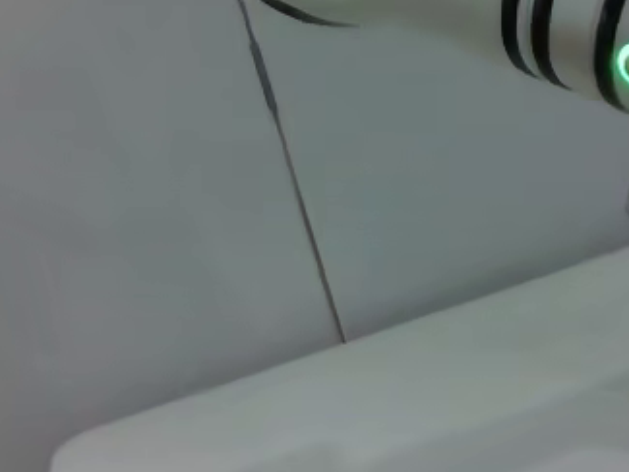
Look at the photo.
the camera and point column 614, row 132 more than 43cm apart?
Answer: Yes.
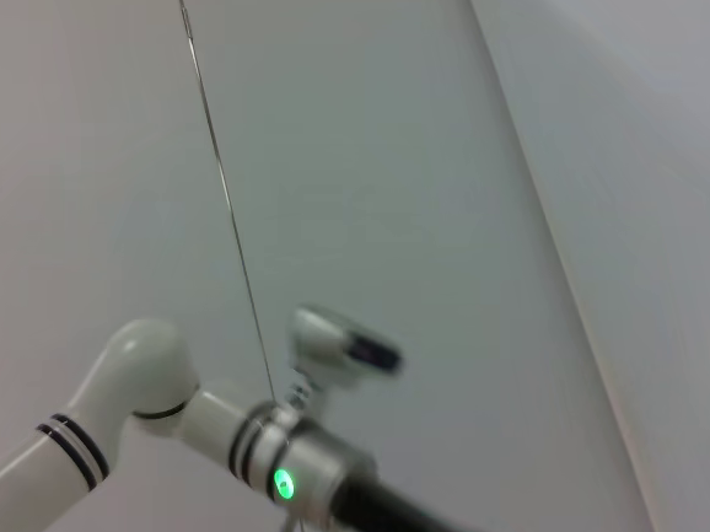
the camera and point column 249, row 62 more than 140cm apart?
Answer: No.
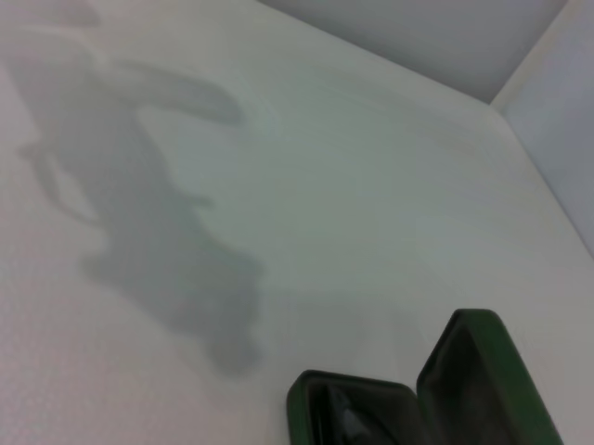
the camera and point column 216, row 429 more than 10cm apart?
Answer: Yes.
